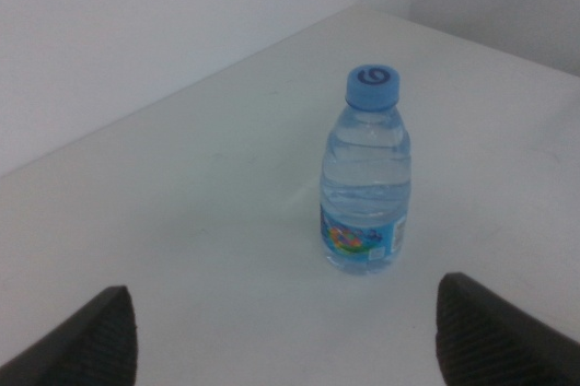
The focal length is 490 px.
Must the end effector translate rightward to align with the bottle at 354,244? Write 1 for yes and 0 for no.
1
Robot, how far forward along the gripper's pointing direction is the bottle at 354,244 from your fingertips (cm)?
23.4 centimeters.
